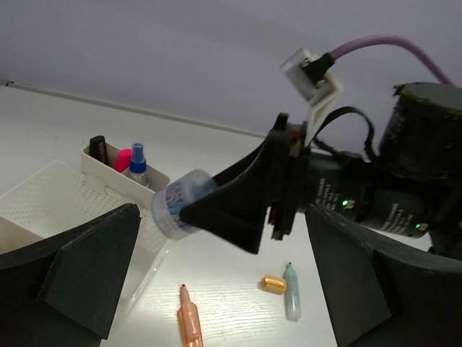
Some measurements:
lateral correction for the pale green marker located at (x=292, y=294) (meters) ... 0.110 to the right
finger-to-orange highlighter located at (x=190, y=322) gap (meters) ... 0.313
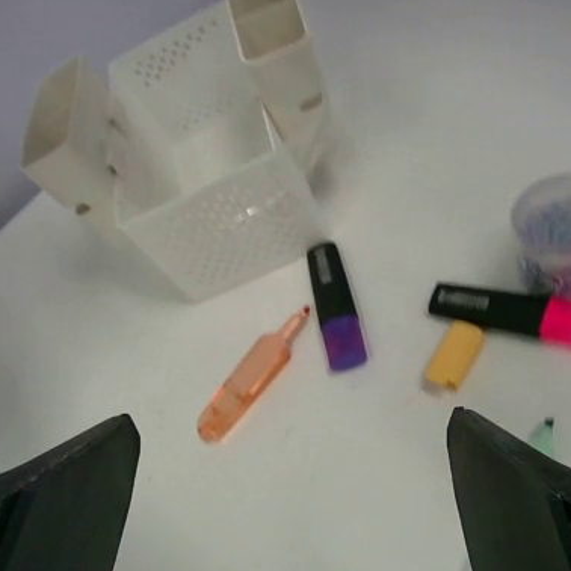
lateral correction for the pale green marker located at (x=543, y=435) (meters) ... 0.133 to the right
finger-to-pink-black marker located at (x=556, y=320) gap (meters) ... 0.247
